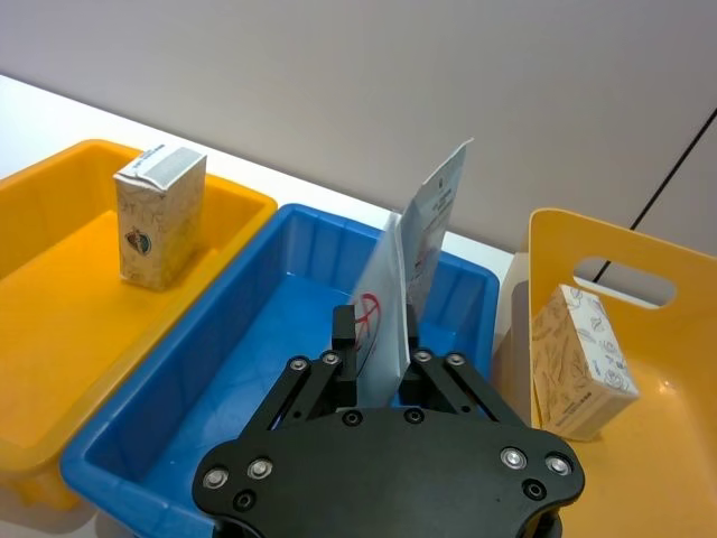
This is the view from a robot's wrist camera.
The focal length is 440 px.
Is the spot at x=40, y=451 out past 30 cm from the camera? Answer yes or no. No.
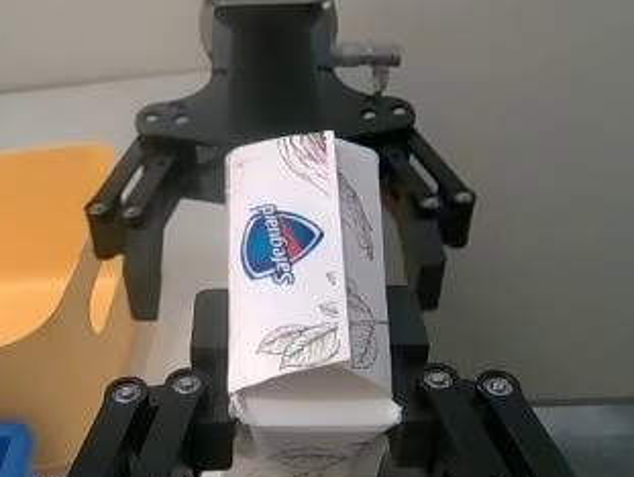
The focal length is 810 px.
Is the spot at x=376, y=139 out past 30 cm from the camera? Answer yes or no. No.
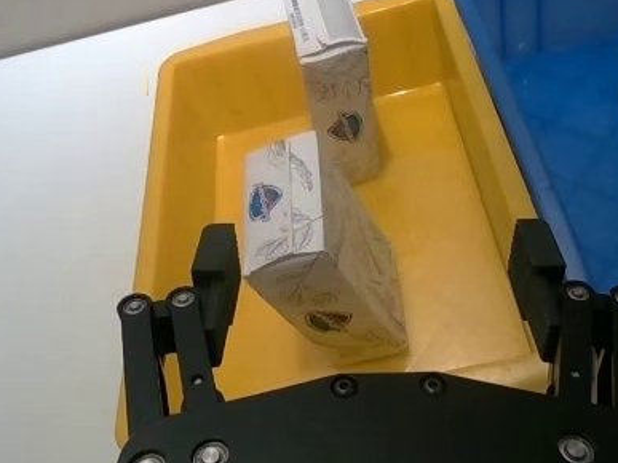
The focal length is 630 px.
Is the spot at x=371, y=147 out past 20 cm from the camera? Answer yes or no. Yes.
